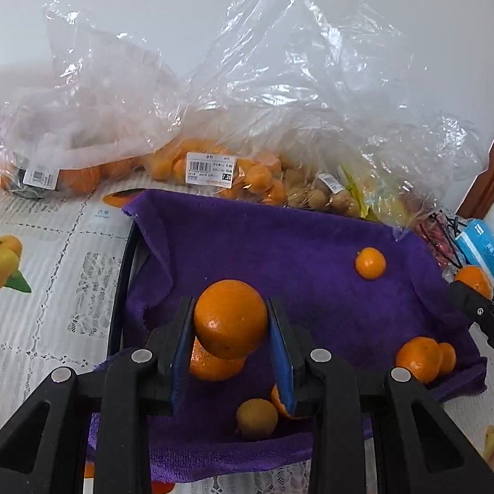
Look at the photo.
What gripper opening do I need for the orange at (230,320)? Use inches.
1.1

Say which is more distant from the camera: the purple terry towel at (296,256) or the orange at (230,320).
purple terry towel

